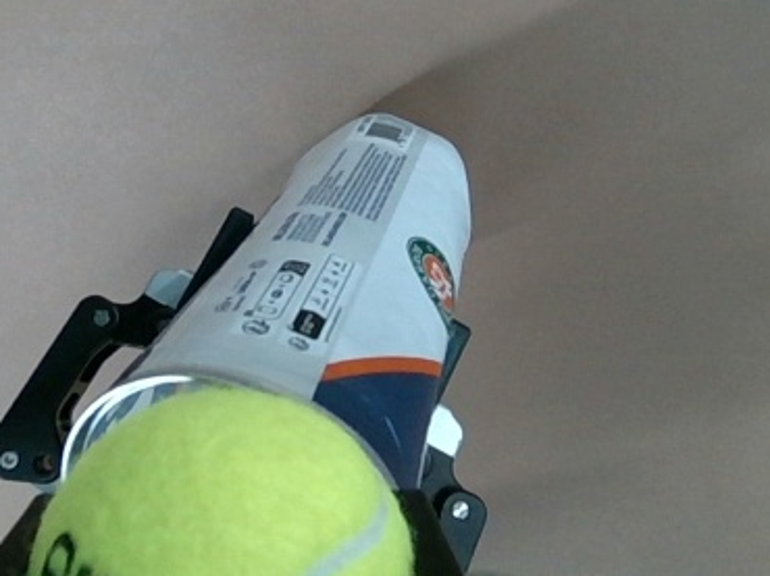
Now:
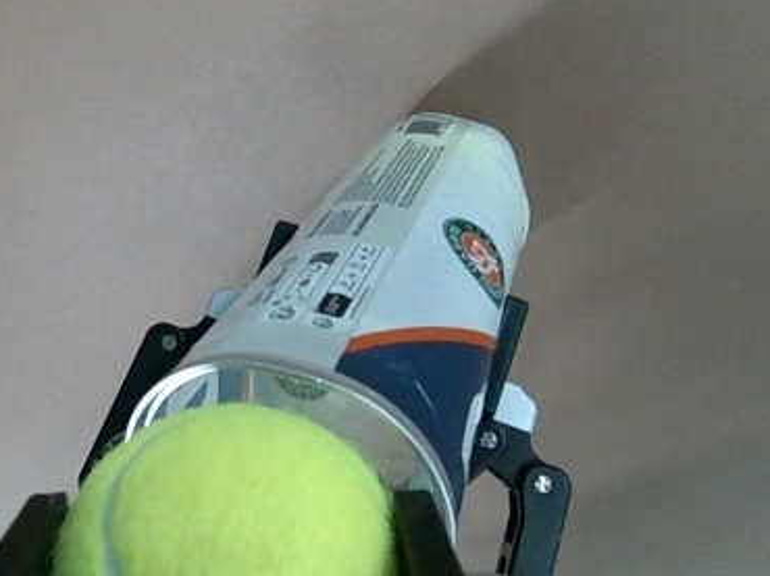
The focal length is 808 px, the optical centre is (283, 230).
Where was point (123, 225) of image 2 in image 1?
[45, 183]
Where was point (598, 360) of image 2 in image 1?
[511, 378]
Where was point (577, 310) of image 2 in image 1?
[499, 328]
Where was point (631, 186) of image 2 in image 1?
[571, 215]
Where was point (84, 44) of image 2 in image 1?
out of view
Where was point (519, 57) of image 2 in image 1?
[484, 71]
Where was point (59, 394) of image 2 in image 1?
out of view
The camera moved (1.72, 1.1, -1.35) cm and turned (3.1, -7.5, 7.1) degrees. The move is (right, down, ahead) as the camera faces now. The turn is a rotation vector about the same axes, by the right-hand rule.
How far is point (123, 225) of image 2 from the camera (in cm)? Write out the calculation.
In image 1: (45, 183)
Lens distortion: small
Corrected for the turn = (45, 183) rotated by (-3.1, 7.5, -7.1) degrees = (155, 250)
Parallax in x = 155 − 123 = 32 px
Pixels from centre = 155 − 283 = -128 px
Depth = (focal length × move right − pixels from centre × move ahead) ÷ parallax = (808 × 1.72 − (-128) × (-1.35)) ÷ 32 = (1389.76 − 172.8) ÷ 32 = 1216.96 ÷ 32 = 38.0 cm
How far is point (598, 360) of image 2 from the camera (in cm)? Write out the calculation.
In image 1: (511, 378)
Lens distortion: small
Corrected for the turn = (511, 378) rotated by (-3.1, 7.5, -7.1) degrees = (654, 394)
Parallax in x = 654 − 598 = 56 px
Pixels from centre = 654 − 283 = 371 px
Depth = (focal length × move right − pixels from centre × move ahead) ÷ parallax = (808 × 1.72 − 371 × (-1.35)) ÷ 56 = (1389.76 − (-500.85)) ÷ 56 = 1890.61 ÷ 56 = 33.8 cm
